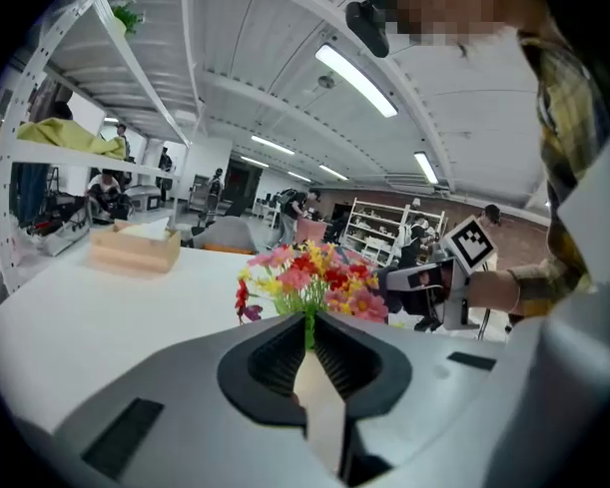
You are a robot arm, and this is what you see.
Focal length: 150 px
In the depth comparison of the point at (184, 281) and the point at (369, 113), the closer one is the point at (184, 281).
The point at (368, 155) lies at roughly 3.4 m from the camera.
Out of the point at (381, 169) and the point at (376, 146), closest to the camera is the point at (376, 146).
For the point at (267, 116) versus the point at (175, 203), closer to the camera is the point at (175, 203).
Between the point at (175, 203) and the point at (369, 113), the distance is 3.2 m.
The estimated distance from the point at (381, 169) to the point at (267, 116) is 3.4 m.
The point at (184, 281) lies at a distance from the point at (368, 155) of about 4.4 m.
